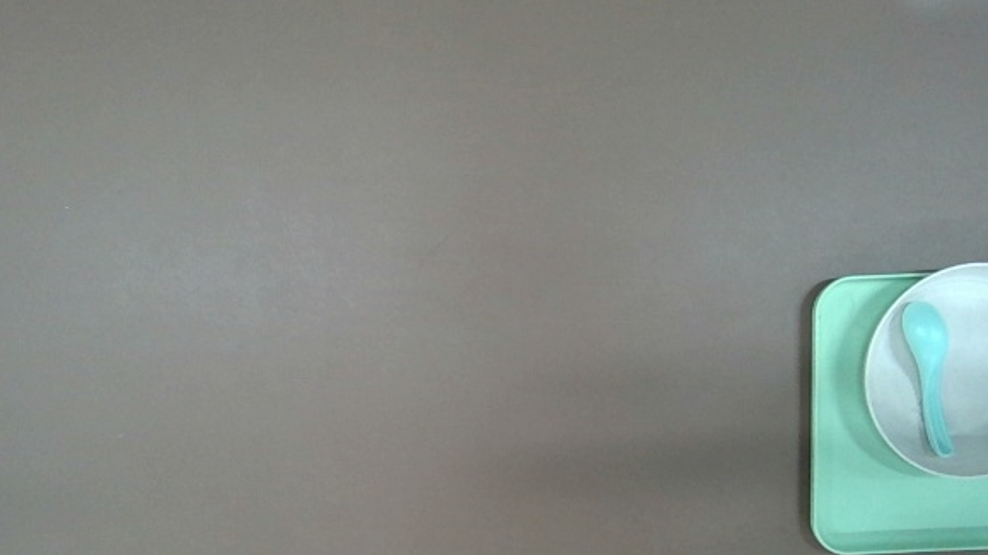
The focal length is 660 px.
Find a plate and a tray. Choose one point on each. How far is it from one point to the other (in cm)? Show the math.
Plate: pixel (959, 289), depth ≈ 60.4 cm
Tray: pixel (876, 502), depth ≈ 63.2 cm
Gap across the image ≈ 21.1 cm
Depth gap = 63.2 − 60.4 = 2.8 cm
Total distance = √(gap across the image² + depth gap²) = √(21.1² + 2.8²) = 21.3 cm
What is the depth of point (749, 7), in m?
0.595
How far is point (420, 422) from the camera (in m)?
0.625
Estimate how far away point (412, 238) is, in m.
0.610
